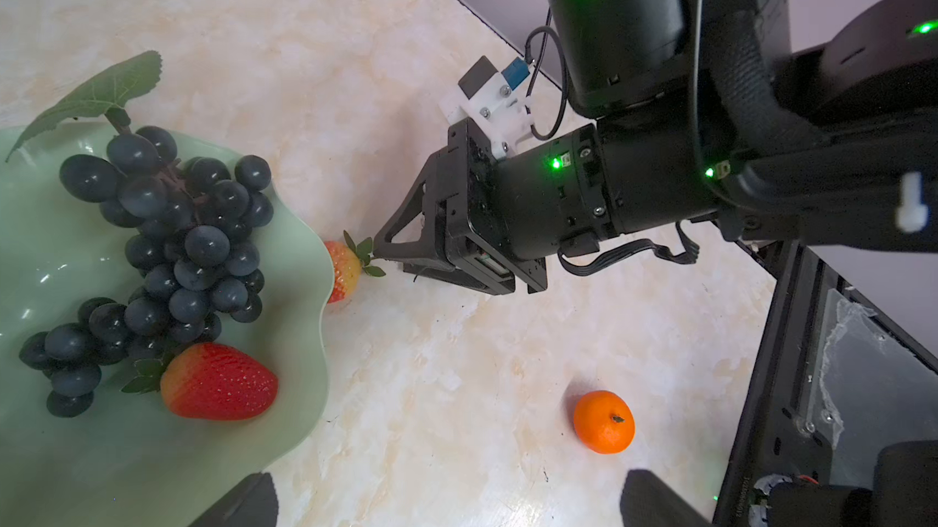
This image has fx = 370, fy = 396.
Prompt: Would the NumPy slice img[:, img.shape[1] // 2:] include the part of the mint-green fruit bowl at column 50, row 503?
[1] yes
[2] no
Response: [2]

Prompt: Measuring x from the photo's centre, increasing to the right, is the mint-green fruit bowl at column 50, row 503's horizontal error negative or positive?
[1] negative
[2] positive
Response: [1]

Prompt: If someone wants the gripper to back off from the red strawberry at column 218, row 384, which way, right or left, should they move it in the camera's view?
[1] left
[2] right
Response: [2]

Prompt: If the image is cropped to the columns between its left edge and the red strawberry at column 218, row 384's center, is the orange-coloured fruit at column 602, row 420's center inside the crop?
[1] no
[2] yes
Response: [1]

